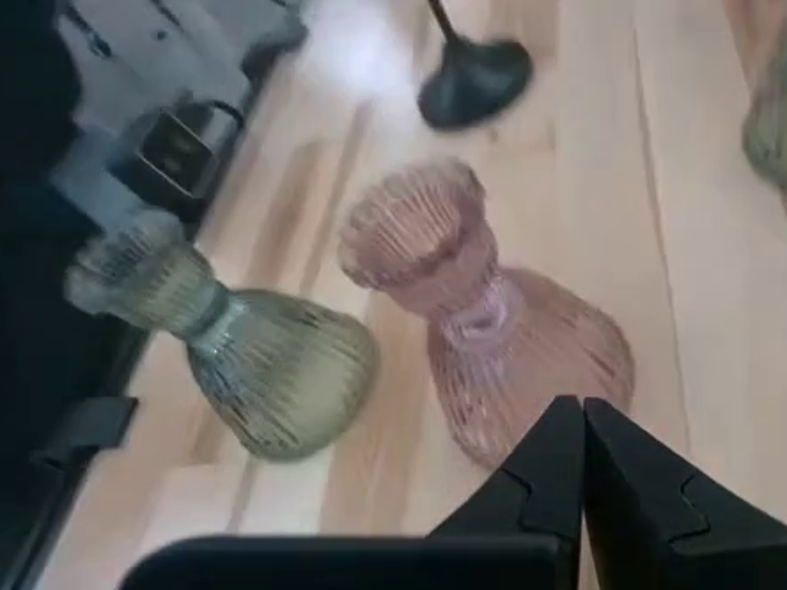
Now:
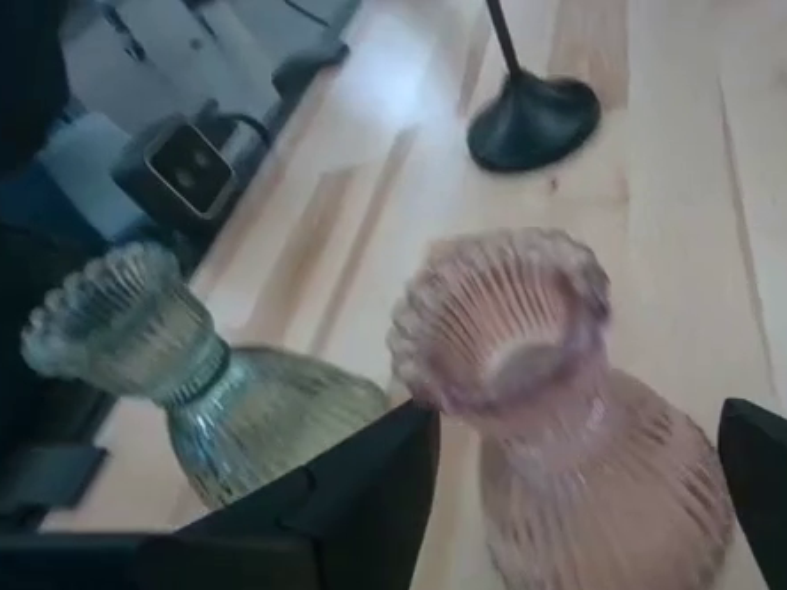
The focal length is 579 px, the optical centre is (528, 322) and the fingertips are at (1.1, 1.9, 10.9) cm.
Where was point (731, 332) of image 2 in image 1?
[636, 242]
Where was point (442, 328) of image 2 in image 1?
[377, 239]
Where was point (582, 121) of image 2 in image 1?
[515, 76]
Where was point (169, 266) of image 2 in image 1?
[174, 224]
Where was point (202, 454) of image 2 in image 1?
[216, 374]
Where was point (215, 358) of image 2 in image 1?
[219, 298]
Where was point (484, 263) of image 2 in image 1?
[404, 189]
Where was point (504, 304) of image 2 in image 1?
[422, 217]
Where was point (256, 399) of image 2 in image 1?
[257, 328]
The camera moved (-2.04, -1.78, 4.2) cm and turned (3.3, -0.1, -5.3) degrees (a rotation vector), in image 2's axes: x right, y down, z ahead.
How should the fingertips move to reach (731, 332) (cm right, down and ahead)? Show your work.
Same point in image 1: (636, 242)
Lens distortion: small
With the camera's turn undone = (636, 242) rotated by (-3.3, 0.1, 5.3) degrees = (642, 286)
Disparity in x = 642 - 731 = -89 px
Pixels from centre = 642 - 528 = 114 px
Depth = (focal length * move right - pixels from centre * move ahead) / disparity = (579 * (-2.04) - 114 * 4.2) / (-89) = (-1181.16 - 478.8) / (-89) = -1659.96 / (-89) = 18.7 cm
Right of the camera = (x - centre x) * depth / focal length = (731 - 528) * 18.7 / 579 = 6.6 cm
Down from the camera = (y - centre y) * depth / focal length = (332 - 322) * 18.7 / 579 = 0.3 cm
Offset = (right, down, depth) - fingertips = (6.6, 0.3, 18.7) - (1.1, 1.9, 10.9) = (5.5, -1.6, 7.8) cm
Between the fingers? no
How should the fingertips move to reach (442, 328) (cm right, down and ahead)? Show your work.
Same point in image 1: (377, 239)
Lens distortion: small
With the camera's turn undone = (377, 239) rotated by (-3.3, 0.1, 5.3) degrees = (386, 259)
Disparity in y = 259 - 328 = -69 px
Pixels from centre = 259 - 322 = -63 px
Depth = (focal length * move down - pixels from centre * move ahead) / disparity = (579 * (-1.78) - (-63) * 4.2) / (-69) = (-1030.62 - (-264.6)) / (-69) = -766.02 / (-69) = 11.1 cm
Right of the camera = (x - centre x) * depth / focal length = (442 - 528) * 11.1 / 579 = -1.6 cm
Down from the camera = (y - centre y) * depth / focal length = (328 - 322) * 11.1 / 579 = 0.1 cm
Offset = (right, down, depth) - fingertips = (-1.6, 0.1, 11.1) - (1.1, 1.9, 10.9) = (-2.7, -1.8, 0.2) cm
Between the fingers? maybe
